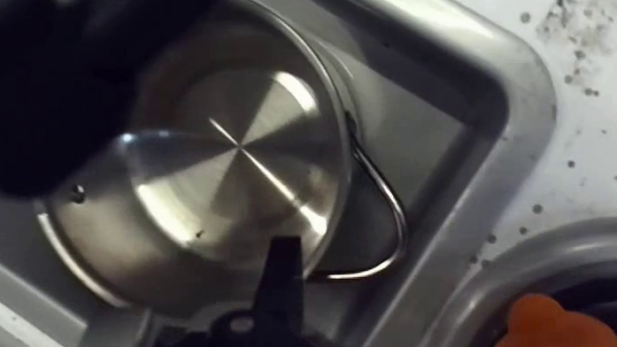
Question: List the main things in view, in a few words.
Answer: Metal pot, sink, orange object, black gripper parts

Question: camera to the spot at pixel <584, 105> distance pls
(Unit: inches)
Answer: 8.1 in

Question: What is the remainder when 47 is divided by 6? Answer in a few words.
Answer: The remainder is 5

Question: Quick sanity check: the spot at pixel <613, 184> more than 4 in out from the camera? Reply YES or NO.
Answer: YES

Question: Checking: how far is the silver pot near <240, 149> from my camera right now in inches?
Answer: 11.4 in

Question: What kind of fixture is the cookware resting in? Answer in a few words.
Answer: A grey sink basin

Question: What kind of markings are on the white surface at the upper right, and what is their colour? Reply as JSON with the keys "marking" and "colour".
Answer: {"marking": "speckles", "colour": "brown"}

